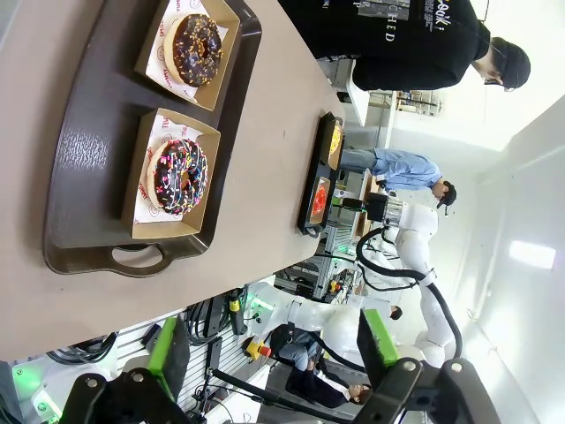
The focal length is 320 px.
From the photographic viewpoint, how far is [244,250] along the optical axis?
0.668m

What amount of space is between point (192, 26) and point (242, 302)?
0.882m

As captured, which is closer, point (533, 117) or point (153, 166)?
point (153, 166)

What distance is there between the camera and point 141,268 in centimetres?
35.5

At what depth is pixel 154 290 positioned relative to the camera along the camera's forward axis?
0.426 metres

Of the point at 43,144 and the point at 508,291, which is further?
the point at 508,291

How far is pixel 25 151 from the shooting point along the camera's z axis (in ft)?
0.694

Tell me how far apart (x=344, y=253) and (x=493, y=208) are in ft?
8.353

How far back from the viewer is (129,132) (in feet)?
1.055

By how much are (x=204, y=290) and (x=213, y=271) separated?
0.038m

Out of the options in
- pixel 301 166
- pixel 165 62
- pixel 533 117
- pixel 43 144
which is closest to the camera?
pixel 43 144

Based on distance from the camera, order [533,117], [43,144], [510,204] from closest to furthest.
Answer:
[43,144], [533,117], [510,204]

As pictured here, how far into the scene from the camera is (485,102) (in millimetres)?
3550

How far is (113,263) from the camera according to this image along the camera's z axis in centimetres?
32.0

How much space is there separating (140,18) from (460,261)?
4.842 metres

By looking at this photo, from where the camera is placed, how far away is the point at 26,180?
0.722ft

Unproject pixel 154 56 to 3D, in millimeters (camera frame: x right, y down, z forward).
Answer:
(-143, -177, 307)

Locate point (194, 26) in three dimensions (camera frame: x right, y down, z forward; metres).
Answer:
(-0.099, -0.214, 0.309)

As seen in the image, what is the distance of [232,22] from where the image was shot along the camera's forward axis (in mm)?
388

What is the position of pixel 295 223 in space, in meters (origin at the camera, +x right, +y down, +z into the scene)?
(0.039, 0.023, 0.929)

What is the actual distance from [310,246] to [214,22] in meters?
0.895

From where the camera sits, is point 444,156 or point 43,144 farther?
point 444,156

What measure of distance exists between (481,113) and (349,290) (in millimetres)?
3058
